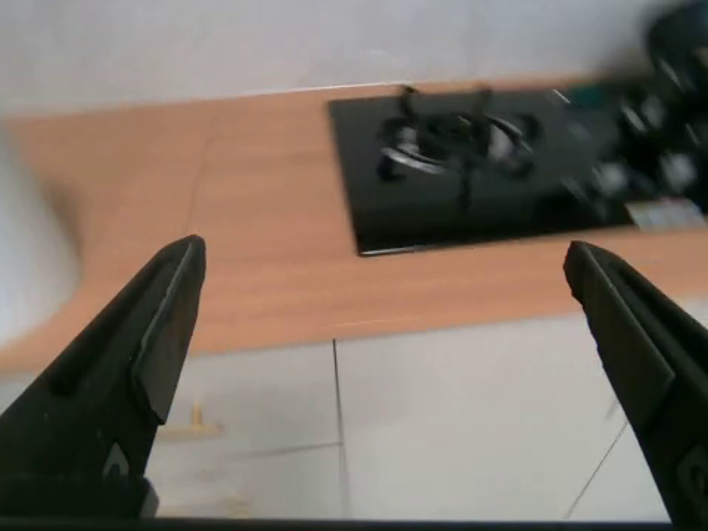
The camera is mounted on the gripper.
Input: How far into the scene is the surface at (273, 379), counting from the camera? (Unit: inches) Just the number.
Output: 18.9
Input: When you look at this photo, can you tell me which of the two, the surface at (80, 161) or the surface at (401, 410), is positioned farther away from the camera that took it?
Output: surface at (80, 161)
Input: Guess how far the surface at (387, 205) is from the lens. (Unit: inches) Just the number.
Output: 23.1
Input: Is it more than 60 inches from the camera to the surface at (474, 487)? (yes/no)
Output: No
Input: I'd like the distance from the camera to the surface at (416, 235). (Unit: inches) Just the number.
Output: 21.4
